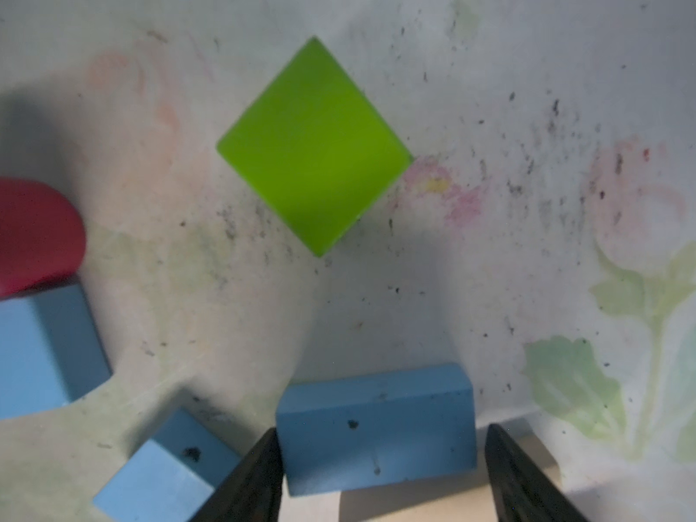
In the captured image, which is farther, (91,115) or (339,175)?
(91,115)

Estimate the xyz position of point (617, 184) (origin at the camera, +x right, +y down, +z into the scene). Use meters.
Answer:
(0.090, -0.024, 0.089)

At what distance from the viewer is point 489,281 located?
9.5 centimetres

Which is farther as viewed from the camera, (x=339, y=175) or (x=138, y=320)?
(x=138, y=320)

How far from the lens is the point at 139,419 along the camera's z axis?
10.6 cm

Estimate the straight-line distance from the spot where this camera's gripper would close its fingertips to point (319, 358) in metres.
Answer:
0.031

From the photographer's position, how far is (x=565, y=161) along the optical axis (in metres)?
0.089

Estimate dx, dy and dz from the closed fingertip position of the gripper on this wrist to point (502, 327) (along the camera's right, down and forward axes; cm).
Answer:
(4.4, -3.2, 0.4)

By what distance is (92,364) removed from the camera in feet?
0.320

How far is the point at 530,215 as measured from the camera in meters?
0.092

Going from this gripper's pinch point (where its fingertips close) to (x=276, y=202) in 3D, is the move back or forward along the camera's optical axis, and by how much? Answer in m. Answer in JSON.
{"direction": "back", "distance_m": 0.027}

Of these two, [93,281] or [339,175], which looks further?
[93,281]

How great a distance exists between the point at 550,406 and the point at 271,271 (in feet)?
0.362

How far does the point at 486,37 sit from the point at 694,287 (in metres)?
0.109

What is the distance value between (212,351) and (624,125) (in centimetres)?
15.1

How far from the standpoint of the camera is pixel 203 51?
91 mm

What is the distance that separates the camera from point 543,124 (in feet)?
0.289

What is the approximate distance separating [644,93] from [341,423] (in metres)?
0.136

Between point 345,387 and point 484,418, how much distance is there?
53 mm

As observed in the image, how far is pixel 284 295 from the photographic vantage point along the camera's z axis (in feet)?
0.324

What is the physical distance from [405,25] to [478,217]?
0.058 metres

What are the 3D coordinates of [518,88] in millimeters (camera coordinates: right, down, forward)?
(53, -49, 87)

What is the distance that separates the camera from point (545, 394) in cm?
10.0

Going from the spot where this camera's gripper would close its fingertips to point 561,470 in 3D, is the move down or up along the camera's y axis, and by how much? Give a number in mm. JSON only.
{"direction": "down", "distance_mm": 22}

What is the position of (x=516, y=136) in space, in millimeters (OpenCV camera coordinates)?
(53, -37, 89)
